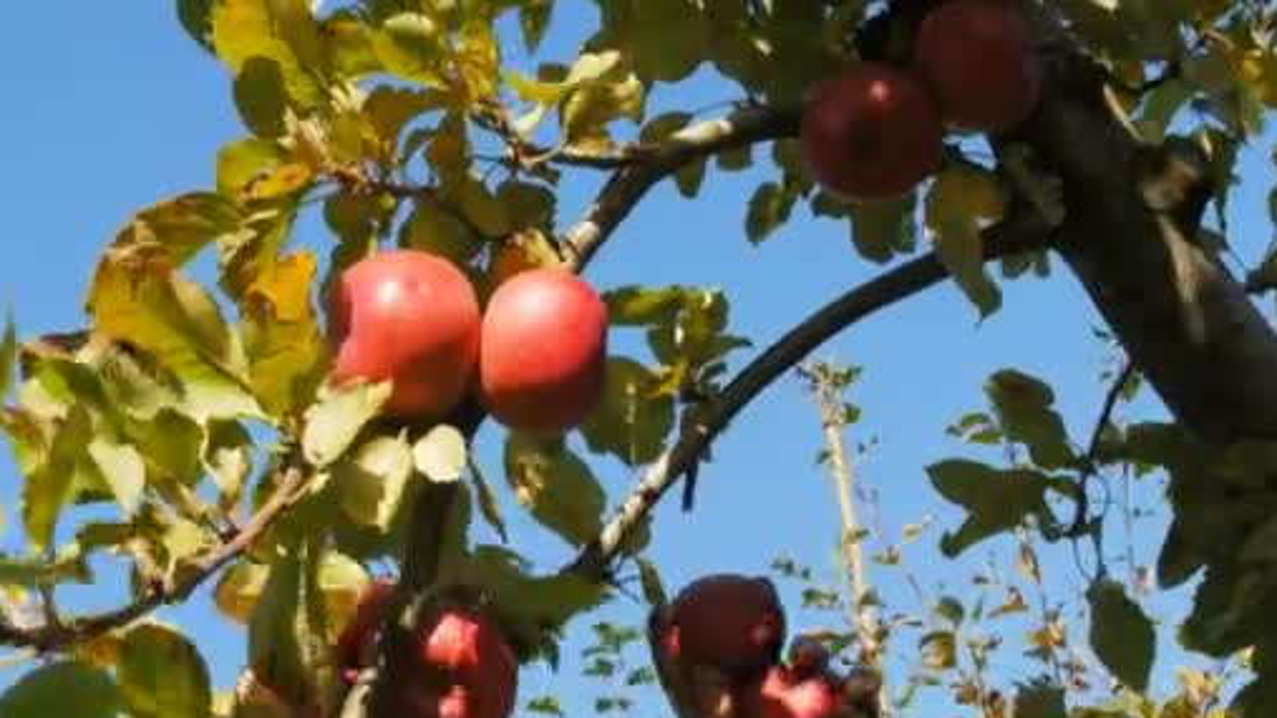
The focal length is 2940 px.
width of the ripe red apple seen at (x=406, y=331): 0.08 m
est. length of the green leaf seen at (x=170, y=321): 0.10 m
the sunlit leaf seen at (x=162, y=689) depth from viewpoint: 1.35 m
